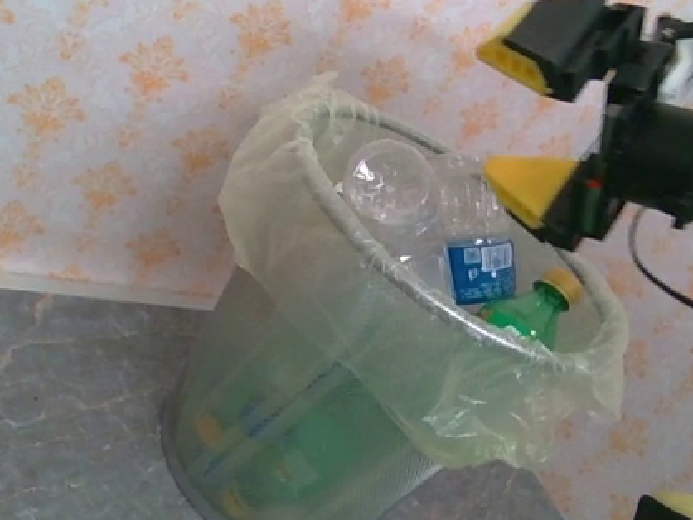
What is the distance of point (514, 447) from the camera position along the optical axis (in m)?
0.396

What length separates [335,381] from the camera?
0.397 metres

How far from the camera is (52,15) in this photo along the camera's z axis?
473 mm

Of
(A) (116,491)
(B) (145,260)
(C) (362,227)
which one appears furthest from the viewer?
(B) (145,260)

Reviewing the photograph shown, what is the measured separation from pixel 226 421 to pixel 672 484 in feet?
1.788

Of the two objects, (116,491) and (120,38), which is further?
(120,38)

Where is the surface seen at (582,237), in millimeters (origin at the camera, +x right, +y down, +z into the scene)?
(149, -14, 424)

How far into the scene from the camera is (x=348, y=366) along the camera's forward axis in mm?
385

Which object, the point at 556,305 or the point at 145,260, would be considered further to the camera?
the point at 145,260

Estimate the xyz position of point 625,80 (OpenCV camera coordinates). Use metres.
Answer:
(0.146, -0.094, 0.356)

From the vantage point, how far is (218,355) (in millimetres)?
476

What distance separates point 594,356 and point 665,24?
209 mm

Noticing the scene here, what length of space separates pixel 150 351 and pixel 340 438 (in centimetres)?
26.1

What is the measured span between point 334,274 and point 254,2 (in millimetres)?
286

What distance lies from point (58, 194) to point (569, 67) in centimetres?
44.0

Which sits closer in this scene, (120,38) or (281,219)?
(281,219)

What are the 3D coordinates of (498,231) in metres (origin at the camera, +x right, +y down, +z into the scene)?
(0.125, -0.024, 0.555)

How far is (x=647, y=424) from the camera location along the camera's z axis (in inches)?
30.31

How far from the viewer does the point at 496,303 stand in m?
0.504

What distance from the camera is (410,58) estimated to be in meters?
0.642

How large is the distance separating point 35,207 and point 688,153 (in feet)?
1.664

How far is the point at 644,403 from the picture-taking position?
0.777m

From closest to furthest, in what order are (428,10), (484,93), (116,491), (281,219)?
(281,219), (116,491), (428,10), (484,93)
